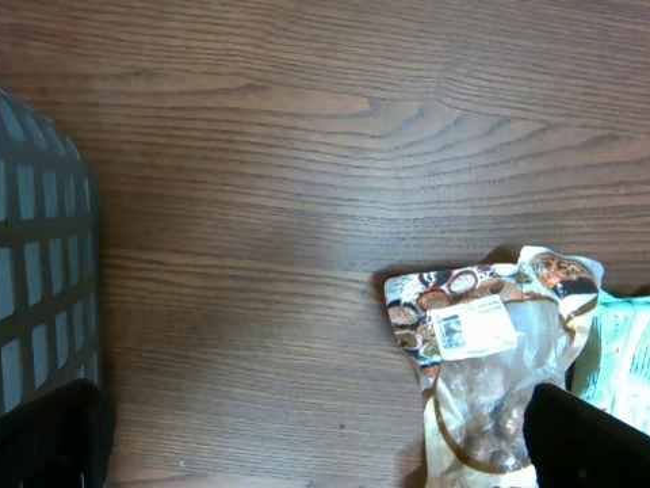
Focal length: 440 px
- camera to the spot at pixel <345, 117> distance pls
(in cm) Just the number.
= 31
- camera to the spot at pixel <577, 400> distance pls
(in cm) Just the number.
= 8
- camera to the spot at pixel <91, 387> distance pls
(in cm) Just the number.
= 9
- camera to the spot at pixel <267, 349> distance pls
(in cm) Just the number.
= 32
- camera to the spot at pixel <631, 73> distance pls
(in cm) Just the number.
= 32
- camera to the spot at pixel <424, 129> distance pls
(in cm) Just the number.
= 32
